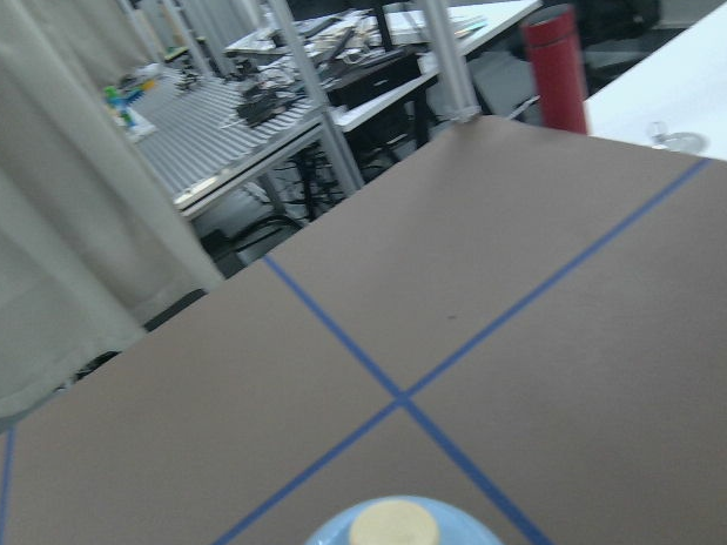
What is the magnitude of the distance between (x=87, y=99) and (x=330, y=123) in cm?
57.2

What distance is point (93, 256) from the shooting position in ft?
4.067

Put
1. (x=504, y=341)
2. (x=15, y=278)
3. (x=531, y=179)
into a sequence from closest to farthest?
1. (x=504, y=341)
2. (x=531, y=179)
3. (x=15, y=278)

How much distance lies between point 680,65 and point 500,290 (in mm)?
674

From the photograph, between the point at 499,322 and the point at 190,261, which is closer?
the point at 499,322

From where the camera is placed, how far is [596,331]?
0.458m

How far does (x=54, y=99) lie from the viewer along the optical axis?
1034 millimetres

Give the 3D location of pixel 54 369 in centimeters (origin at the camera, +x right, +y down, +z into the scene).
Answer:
(-73.9, 23.2, 129.7)

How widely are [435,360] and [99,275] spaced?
3.299ft

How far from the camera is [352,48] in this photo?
5.496 feet

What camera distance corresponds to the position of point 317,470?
46.8 centimetres

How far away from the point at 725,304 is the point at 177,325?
642mm

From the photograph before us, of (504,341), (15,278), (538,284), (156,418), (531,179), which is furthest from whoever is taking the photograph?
(15,278)

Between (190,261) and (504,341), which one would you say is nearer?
(504,341)

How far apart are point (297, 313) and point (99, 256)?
2.591ft

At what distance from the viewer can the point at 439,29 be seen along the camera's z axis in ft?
2.555

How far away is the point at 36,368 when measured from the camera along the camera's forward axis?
1273mm

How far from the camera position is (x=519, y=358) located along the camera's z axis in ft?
1.542

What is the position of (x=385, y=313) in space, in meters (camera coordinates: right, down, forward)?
(0.024, 0.044, 0.594)

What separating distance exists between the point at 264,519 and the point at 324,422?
0.098 metres

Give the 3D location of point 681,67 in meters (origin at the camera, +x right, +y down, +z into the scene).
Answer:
(0.540, -0.348, 0.926)

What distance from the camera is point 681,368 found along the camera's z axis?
1.316 feet
